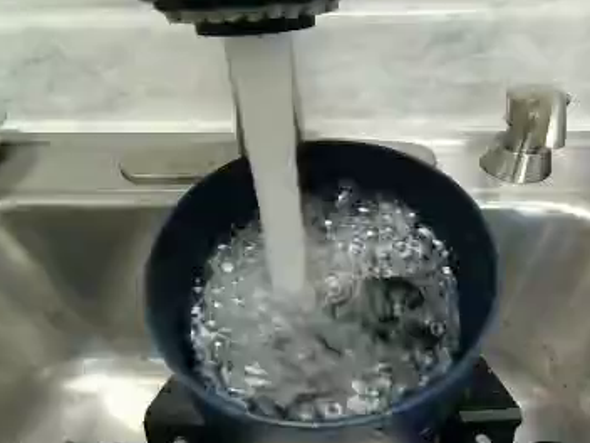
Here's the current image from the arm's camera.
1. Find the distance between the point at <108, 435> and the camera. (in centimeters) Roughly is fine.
38 centimeters
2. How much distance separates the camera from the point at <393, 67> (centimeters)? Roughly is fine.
36 centimeters
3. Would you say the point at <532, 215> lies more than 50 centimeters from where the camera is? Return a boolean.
False
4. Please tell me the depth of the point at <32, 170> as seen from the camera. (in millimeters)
375 millimeters
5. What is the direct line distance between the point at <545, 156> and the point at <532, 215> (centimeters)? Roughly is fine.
5 centimeters
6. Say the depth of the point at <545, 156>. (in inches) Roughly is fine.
12 inches
